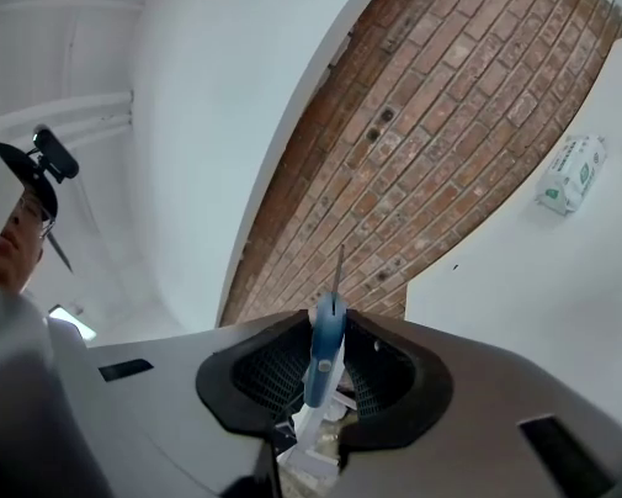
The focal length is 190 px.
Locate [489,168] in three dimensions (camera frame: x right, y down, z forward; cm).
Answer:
(49.5, -20.8, 35.1)

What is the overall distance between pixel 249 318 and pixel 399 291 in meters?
1.293

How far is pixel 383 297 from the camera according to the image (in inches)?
29.76

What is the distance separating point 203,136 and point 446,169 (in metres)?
0.870

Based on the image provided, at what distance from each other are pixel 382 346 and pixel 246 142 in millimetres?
638

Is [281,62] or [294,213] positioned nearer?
[281,62]

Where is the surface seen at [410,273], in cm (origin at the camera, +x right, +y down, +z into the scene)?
(36.8, 9.7, 63.9)

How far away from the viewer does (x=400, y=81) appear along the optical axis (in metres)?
0.348

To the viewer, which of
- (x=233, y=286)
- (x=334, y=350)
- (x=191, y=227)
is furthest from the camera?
(x=233, y=286)

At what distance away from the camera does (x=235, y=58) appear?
0.385 m

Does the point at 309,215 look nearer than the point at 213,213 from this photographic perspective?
Yes

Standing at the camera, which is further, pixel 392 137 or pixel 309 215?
pixel 309 215

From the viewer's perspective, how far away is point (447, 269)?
47.2 cm

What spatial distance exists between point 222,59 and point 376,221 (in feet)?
2.548

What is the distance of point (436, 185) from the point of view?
453mm

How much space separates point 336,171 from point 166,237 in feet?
4.779

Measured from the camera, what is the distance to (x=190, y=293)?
1.662 m

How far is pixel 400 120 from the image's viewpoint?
0.407 meters

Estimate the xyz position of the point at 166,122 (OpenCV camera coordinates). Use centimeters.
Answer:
(-75.5, -61.0, 68.9)

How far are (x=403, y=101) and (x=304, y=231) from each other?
22.96 inches

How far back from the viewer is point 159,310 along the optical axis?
11.179 ft

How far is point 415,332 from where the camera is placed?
79 mm

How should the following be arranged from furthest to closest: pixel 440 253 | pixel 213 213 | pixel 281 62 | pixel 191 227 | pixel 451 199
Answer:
1. pixel 191 227
2. pixel 213 213
3. pixel 440 253
4. pixel 451 199
5. pixel 281 62
